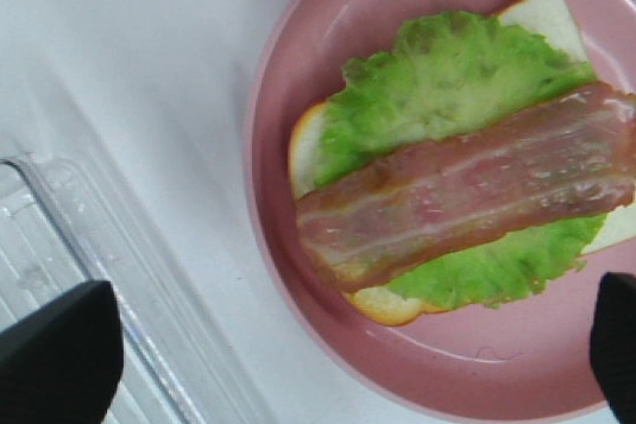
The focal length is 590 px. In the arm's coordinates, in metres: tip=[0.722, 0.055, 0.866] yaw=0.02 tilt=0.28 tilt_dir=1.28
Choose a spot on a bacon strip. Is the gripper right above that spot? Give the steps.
Bacon strip: pixel (472, 196)
Going straight down, the gripper lands at: (329, 227)
Gap right in the picture ≈ 0.051 m
Gap up in the picture ≈ 0.012 m
Picture right, in the arm's axes = (cos(yaw), sin(yaw)) = (cos(0.02), sin(0.02)) = (1.000, 0.020)
Picture up, in the arm's axes = (-sin(yaw), cos(yaw)) = (-0.020, 1.000)
Move = gap right · picture right + gap up · picture up = 0.051 · (1.000, 0.020) + 0.012 · (-0.020, 1.000) = (0.051, 0.013) m
Target = tip + move = (0.722, 0.055) + (0.051, 0.013) = (0.773, 0.068) m
Length of the move = √(0.051² + 0.013²) = 0.053 m
Lined up (within 0.02 m)? 0.053 ≥ 0.02, so no
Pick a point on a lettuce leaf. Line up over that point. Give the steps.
Lettuce leaf: pixel (454, 71)
Going straight down, the gripper lands at: (329, 227)
Gap right in the picture ≈ 0.047 m
Gap up in the picture ≈ 0.057 m
Picture right, in the arm's axes = (cos(yaw), sin(yaw)) = (cos(0.02), sin(0.02)) = (1.000, 0.020)
Picture up, in the arm's axes = (-sin(yaw), cos(yaw)) = (-0.020, 1.000)
Move = gap right · picture right + gap up · picture up = 0.047 · (1.000, 0.020) + 0.057 · (-0.020, 1.000) = (0.046, 0.058) m
Target = tip + move = (0.722, 0.055) + (0.046, 0.058) = (0.768, 0.113) m
Length of the move = √(0.046² + 0.058²) = 0.074 m
Lined up before the move (within 0.02 m)? 0.074 ≥ 0.02, so no
